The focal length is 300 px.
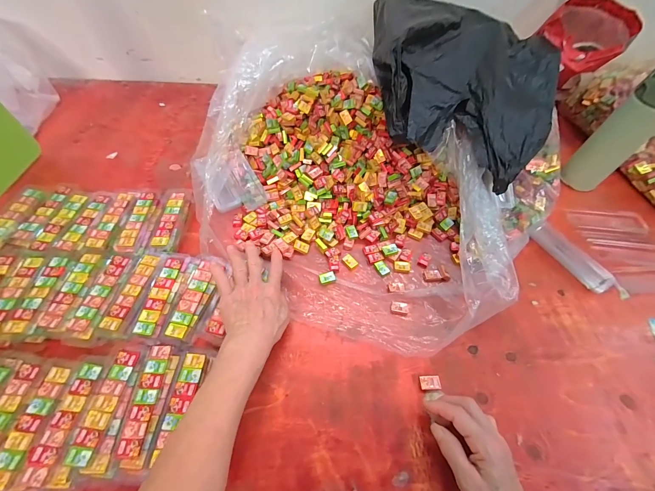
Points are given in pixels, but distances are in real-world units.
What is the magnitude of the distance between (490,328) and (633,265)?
32.2 cm

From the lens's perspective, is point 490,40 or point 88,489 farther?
point 490,40

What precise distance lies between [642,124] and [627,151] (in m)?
0.064

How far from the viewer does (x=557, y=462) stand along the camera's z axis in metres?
0.349

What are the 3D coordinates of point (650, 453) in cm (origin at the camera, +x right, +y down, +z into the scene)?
(38.7, 25.0, 35.7)

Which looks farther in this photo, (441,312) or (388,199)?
(388,199)

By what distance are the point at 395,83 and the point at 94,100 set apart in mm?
826

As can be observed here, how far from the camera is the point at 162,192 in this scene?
0.558 meters

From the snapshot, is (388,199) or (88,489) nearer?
(88,489)

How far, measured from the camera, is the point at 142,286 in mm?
442

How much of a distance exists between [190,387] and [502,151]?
56.8cm

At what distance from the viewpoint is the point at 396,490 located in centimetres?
33.6

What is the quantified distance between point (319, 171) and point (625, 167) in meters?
0.633

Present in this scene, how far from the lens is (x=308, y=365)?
41.2 centimetres

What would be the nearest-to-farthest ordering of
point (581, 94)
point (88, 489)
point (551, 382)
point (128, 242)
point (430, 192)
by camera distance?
1. point (88, 489)
2. point (551, 382)
3. point (128, 242)
4. point (430, 192)
5. point (581, 94)

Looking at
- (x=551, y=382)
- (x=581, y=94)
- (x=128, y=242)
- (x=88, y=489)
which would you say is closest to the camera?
(x=88, y=489)

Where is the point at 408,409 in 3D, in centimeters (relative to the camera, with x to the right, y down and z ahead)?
(10.3, 21.0, 38.0)

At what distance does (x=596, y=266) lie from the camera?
1.572 ft

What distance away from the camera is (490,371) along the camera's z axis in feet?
1.340

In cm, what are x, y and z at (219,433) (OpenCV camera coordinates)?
(-10.3, 18.0, 28.4)

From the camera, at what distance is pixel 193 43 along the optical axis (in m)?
0.799

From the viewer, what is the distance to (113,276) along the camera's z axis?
0.451 metres

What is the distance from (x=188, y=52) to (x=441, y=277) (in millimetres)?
869
